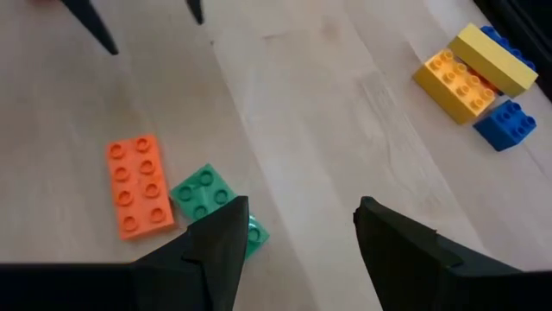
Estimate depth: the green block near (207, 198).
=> ~17.9 cm
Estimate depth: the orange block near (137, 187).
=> ~17.5 cm
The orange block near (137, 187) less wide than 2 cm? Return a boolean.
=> false
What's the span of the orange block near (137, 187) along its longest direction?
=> ~6.4 cm
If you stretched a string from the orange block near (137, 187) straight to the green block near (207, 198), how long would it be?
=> ~4.4 cm
